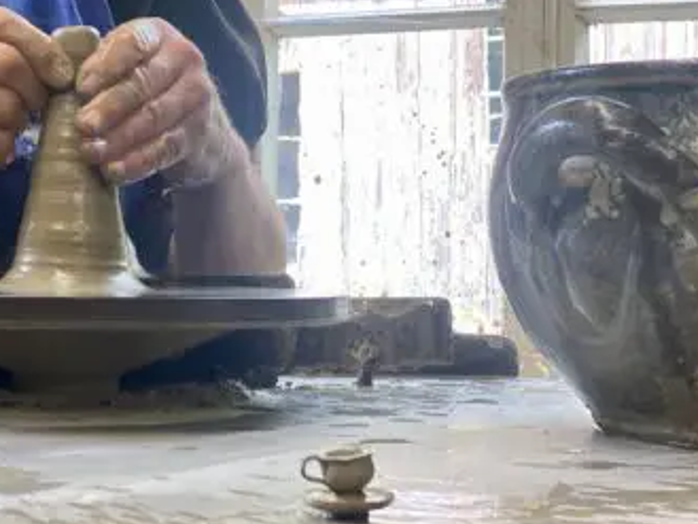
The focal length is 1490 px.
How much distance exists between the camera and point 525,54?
203cm

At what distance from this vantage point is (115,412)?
0.87 metres

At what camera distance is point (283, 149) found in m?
2.24

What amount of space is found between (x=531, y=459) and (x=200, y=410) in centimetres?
25

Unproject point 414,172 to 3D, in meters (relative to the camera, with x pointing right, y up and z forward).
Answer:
(0.10, 0.13, 2.17)

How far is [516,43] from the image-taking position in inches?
79.9

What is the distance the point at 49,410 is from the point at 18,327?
0.10 metres

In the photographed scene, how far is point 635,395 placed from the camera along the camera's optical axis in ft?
2.44

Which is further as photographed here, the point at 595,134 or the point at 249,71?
the point at 249,71

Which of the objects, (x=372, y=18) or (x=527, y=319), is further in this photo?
(x=372, y=18)

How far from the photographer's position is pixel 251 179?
4.52 feet

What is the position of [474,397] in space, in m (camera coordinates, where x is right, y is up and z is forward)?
(0.08, -0.09, 0.99)

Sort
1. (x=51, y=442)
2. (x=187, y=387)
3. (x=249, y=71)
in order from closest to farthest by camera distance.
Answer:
(x=51, y=442) < (x=187, y=387) < (x=249, y=71)

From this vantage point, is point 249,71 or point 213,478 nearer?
point 213,478

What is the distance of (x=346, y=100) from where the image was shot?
2.19m

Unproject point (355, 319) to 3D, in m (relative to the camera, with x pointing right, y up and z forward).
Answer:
(0.00, -0.04, 1.05)

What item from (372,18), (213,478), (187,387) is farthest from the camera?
(372,18)

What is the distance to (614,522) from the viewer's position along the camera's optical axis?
0.53 m

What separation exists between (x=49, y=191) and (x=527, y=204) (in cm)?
34

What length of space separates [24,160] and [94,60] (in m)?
0.28

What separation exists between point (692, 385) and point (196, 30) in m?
0.98

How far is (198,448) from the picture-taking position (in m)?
0.71

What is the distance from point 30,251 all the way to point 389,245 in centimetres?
127
